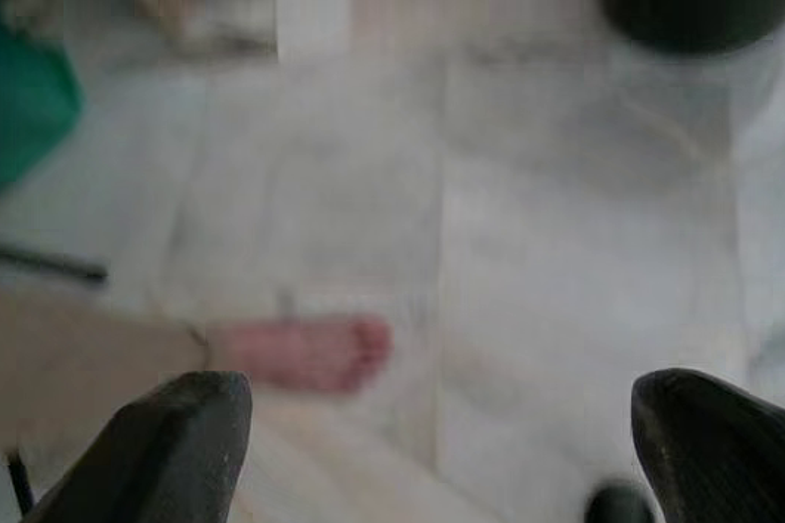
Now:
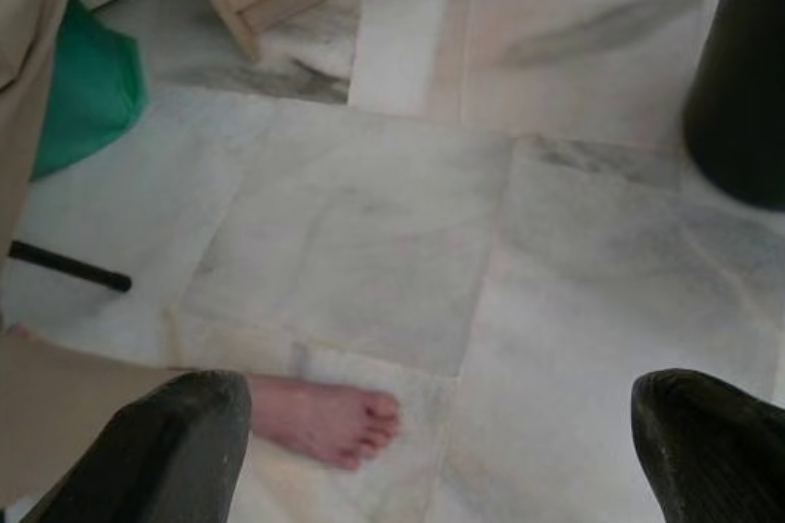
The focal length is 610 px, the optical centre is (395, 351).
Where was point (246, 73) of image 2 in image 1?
[174, 47]
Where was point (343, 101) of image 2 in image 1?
[274, 52]
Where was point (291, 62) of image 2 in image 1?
[216, 27]
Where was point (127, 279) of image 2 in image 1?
[103, 268]
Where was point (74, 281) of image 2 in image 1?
[51, 285]
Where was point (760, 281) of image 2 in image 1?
[705, 129]
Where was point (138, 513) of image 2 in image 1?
on the gripper
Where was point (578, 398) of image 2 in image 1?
[556, 277]
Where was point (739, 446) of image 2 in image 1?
on the gripper
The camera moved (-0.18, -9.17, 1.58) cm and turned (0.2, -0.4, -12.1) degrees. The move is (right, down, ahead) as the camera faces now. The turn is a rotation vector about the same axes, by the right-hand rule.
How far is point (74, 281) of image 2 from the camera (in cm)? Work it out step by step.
Same point in image 1: (51, 285)
Lens distortion: small
Without the rotation = (51, 285) rotated by (-0.2, 0.4, 12.1) degrees = (78, 218)
Shift in y = 218 - 281 = -63 px
Pixels from centre = 218 - 351 = -133 px
Depth = (focal length * move down - pixels from centre * move ahead) / shift = (610 * (-9.17) - (-133) * 1.58) / (-63) = (-5593.7 - (-210.14)) / (-63) = -5383.56 / (-63) = 85.5 cm
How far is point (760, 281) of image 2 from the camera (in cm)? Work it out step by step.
Same point in image 1: (705, 129)
Lens distortion: small
Without the rotation = (705, 129) rotated by (-0.2, 0.4, 12.1) degrees = (750, 201)
Shift in y = 201 - 281 = -80 px
Pixels from centre = 201 - 351 = -150 px
Depth = (focal length * move down - pixels from centre * move ahead) / shift = (610 * (-9.17) - (-150) * 1.58) / (-80) = (-5593.7 - (-237)) / (-80) = -5356.7 / (-80) = 67.0 cm
